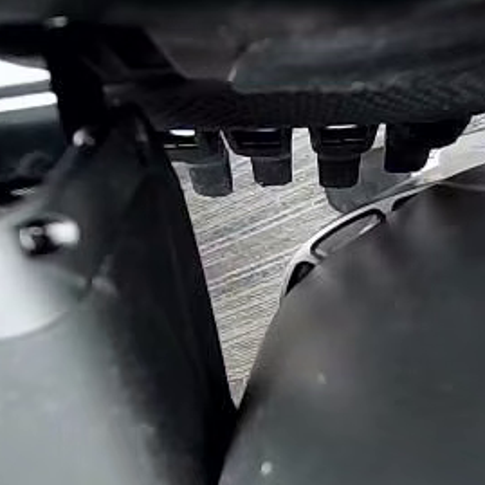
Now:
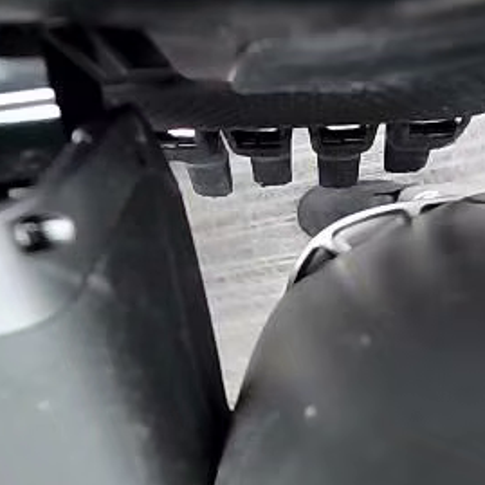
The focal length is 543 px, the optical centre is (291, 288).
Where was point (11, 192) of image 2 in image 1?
on the gripper
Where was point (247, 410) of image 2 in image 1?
on the gripper
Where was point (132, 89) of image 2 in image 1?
on the gripper
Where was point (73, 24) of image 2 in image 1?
on the gripper
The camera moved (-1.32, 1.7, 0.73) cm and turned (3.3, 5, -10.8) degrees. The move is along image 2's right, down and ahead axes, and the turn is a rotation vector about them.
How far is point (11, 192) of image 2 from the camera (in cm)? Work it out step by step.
Match in image 1: it moves with the camera, so can't triangulate
Depth ≈ 5.9 cm
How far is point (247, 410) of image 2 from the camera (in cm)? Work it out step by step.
Match in image 1: it moves with the camera, so can't triangulate
Depth ≈ 8.2 cm
